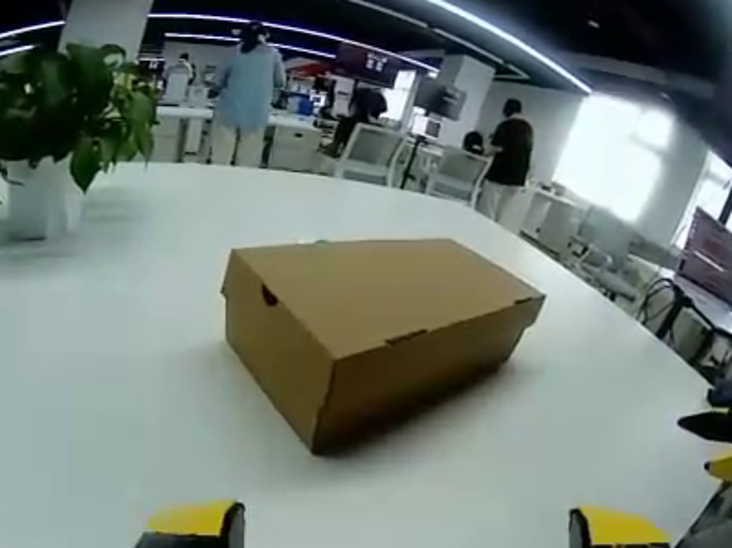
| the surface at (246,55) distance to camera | 89 inches. |
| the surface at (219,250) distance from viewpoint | 21 inches. |
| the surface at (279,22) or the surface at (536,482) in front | The surface at (536,482). |
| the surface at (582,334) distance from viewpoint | 23 inches. |
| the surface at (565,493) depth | 10 inches. |
